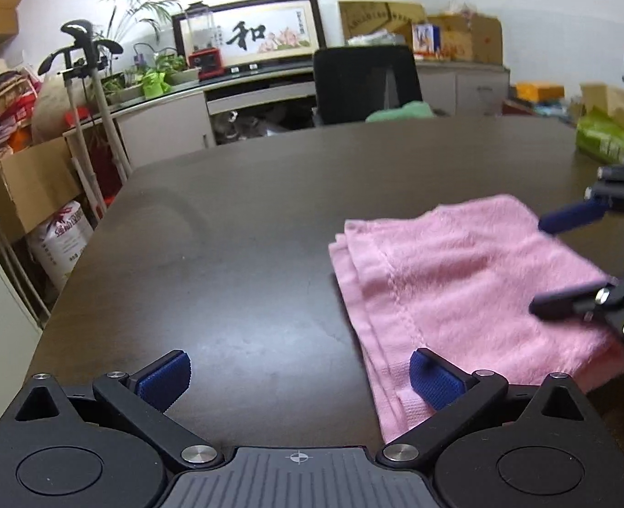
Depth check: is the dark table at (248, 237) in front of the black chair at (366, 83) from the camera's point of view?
yep
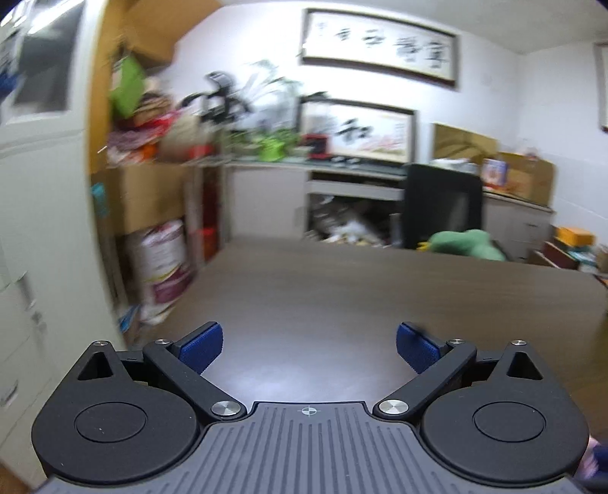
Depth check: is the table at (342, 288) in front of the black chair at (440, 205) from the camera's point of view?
yep
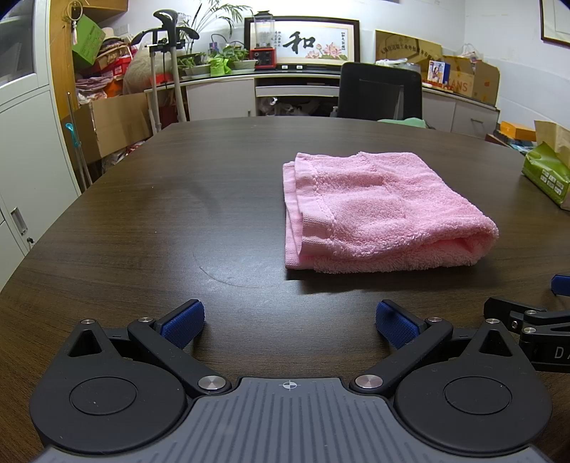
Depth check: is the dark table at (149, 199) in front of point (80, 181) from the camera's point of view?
yep
